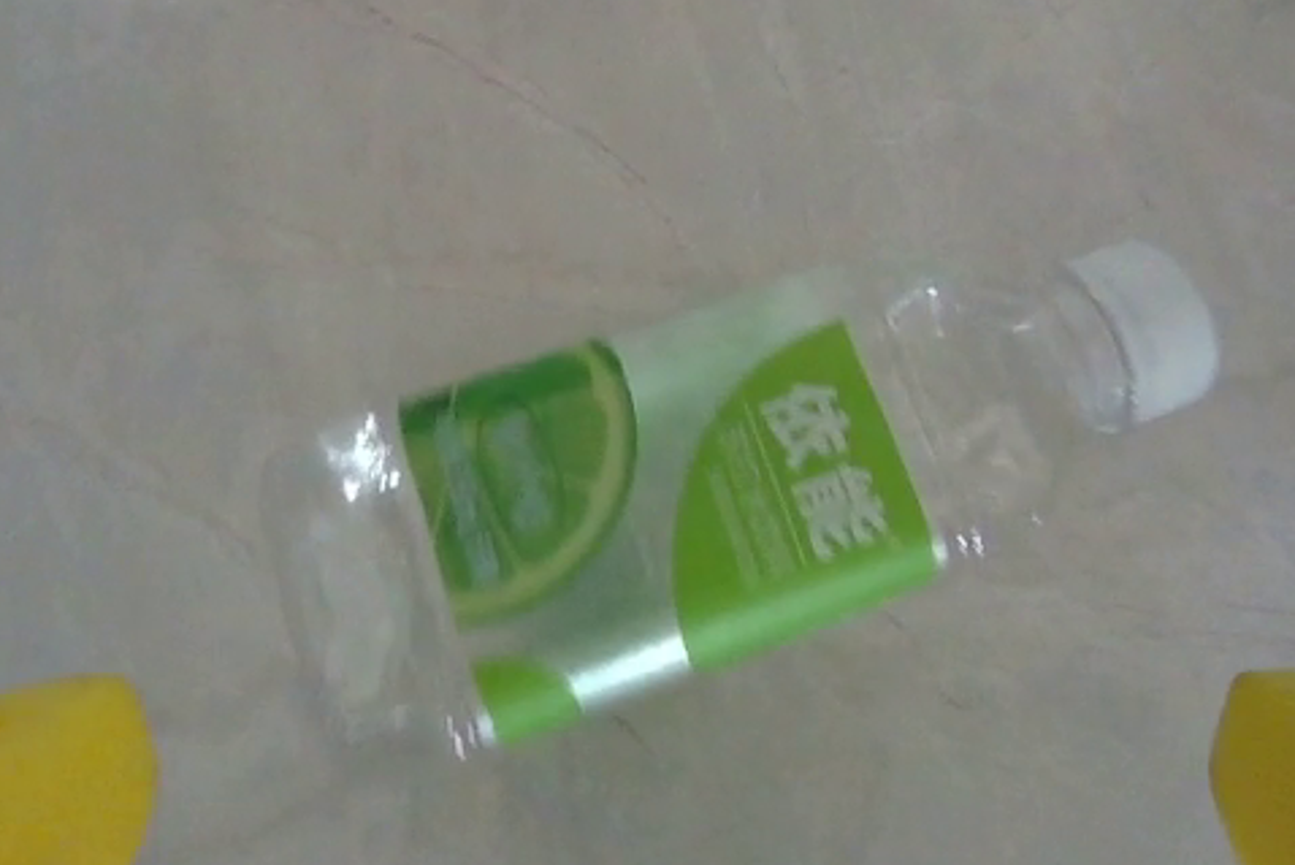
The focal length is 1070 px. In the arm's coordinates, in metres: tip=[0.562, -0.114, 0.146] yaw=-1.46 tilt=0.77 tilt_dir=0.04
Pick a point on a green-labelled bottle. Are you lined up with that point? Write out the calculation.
Green-labelled bottle: pixel (716, 503)
Where the gripper would land if lowered vertically: (640, 700)
Error right in the picture ≈ 0.010 m
Error up in the picture ≈ 0.029 m
Picture right, in the arm's axes = (cos(yaw), sin(yaw)) = (cos(-1.46), sin(-1.46)) = (0.111, -0.994)
Picture up, in the arm's axes = (-sin(yaw), cos(yaw)) = (0.994, 0.111)
Move = error right × picture right + error up × picture up = 0.010 × (0.111, -0.994) + 0.029 × (0.994, 0.111) = (0.030, -0.007) m
Target = tip + move = (0.562, -0.114) + (0.030, -0.007) = (0.592, -0.121) m
Length of the move = √(0.030² + (-0.007)²) = 0.031 m
Lined up (within 0.02 m)? 0.031 ≥ 0.02, so no
